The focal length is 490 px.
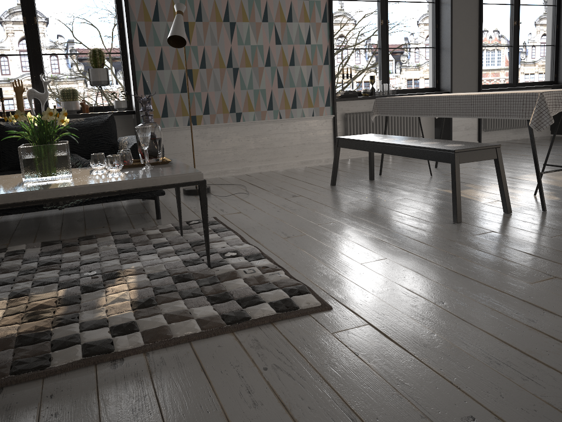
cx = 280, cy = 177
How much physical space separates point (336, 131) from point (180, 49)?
6.80ft

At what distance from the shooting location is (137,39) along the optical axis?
494cm

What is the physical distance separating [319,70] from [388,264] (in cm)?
378

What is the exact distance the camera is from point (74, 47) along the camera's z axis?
107 ft

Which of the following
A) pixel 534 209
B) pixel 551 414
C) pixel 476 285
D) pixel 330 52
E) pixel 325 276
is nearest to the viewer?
pixel 551 414

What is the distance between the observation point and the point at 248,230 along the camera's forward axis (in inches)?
124

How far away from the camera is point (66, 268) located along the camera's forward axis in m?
2.57

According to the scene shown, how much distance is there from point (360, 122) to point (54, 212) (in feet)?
12.5

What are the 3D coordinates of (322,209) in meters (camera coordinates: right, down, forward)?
(0.31, 0.24, 3.63)

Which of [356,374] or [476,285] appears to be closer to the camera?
[356,374]

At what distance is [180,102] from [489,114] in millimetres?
3104

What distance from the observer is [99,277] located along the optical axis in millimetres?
2384

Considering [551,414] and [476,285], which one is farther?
[476,285]

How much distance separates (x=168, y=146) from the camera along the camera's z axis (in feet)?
17.1

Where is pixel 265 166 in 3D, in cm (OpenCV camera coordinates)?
(-18, -13, 564)

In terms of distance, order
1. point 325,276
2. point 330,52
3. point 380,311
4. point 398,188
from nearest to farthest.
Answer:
point 380,311 < point 325,276 < point 398,188 < point 330,52

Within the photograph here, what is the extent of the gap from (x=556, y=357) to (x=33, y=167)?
228 centimetres

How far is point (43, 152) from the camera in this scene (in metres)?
2.33

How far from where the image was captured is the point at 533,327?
5.59 ft

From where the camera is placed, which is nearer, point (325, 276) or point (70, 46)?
point (325, 276)

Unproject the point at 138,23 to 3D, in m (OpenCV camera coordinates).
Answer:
(-1.45, -1.56, 4.93)

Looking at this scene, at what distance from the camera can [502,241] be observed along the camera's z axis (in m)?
2.66

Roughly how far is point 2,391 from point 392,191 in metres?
3.25
